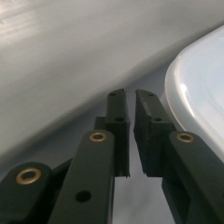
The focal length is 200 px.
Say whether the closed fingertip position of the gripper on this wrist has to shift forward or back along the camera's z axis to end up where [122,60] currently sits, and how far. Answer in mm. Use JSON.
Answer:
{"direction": "forward", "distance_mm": 34}

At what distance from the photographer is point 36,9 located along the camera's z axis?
16.3 cm

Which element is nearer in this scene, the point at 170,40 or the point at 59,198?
the point at 59,198

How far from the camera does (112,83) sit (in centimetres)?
13.6

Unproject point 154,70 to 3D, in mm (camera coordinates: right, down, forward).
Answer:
(34, -33, 162)

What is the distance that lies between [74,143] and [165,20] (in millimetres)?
129

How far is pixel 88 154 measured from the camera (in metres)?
0.067

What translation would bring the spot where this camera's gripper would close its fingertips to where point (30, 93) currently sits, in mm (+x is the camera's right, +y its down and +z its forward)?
(-63, -18, 13)

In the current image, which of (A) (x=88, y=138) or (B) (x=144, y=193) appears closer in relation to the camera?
(A) (x=88, y=138)

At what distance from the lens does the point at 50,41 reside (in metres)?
0.148

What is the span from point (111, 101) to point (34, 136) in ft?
0.169

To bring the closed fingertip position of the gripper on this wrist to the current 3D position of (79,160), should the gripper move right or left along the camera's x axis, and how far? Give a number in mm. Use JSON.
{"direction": "left", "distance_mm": 23}

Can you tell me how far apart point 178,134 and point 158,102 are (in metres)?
0.023

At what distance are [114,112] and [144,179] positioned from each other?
5.4 centimetres

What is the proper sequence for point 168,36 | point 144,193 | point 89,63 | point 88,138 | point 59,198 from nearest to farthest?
point 59,198 → point 88,138 → point 144,193 → point 89,63 → point 168,36

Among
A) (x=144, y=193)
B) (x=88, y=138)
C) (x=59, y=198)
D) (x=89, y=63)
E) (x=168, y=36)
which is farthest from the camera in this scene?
(x=168, y=36)

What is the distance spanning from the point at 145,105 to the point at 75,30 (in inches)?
3.88

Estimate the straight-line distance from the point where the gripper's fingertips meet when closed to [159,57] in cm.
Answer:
6.8

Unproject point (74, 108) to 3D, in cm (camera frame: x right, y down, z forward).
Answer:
(-2.3, -0.2, 12.5)

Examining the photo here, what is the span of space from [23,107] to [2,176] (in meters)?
0.040

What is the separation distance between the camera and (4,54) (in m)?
0.138

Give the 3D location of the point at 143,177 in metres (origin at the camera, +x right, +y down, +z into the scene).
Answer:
(0.019, 0.039, 0.120)

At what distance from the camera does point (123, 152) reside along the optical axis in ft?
0.271

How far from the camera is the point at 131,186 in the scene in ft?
0.392

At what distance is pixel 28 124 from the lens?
0.116 m

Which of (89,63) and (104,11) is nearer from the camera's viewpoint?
(89,63)

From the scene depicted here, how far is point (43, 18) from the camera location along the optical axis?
0.159 metres
